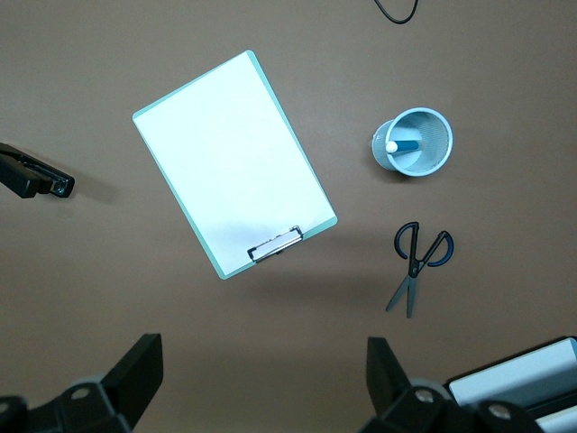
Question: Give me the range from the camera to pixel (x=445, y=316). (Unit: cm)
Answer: 59

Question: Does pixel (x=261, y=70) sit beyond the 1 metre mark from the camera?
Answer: nope

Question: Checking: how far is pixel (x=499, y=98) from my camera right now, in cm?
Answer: 54

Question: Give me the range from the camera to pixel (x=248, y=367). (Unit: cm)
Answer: 62

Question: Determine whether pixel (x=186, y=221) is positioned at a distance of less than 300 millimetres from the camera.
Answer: nope

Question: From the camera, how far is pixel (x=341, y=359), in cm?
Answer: 61

